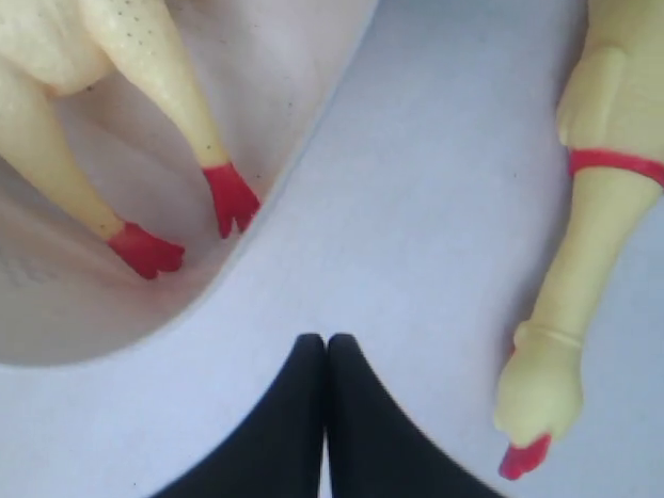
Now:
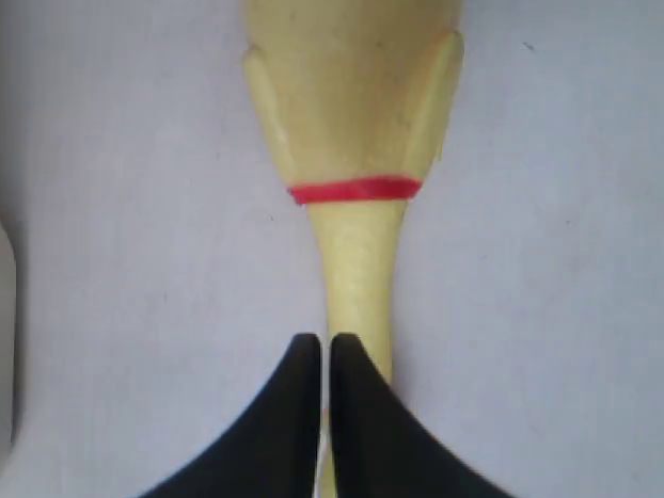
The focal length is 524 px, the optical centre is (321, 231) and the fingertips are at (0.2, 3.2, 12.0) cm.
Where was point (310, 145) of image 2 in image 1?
[631, 124]
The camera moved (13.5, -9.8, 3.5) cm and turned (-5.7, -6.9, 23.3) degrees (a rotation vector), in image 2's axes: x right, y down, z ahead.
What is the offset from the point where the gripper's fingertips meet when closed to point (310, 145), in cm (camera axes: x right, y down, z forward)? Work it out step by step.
In image 1: (631, 124)
Lens distortion: small
Without the rotation = (631, 124) rotated by (5.7, 6.9, -23.3) degrees = (646, -84)
Shift in x = 646 - 310 = 336 px
Pixels from centre = 646 - 321 = 325 px
Depth = (focal length × move right - pixels from centre × move ahead) / shift = (524 × 13.5 - 325 × 3.5) / 336 = (7074 - 1137.5) / 336 = 5936.5 / 336 = 17.7 cm
Right of the camera = (x - centre x) × depth / focal length = (310 - 321) × 17.7 / 524 = -0.4 cm
Down from the camera = (y - centre y) × depth / focal length = (145 - 231) × 17.7 / 524 = -2.9 cm
Offset = (right, down, depth) - fingertips = (-0.4, -2.9, 17.7) - (0.2, 3.2, 12.0) = (-0.6, -6.1, 5.7) cm
Between the fingers? no
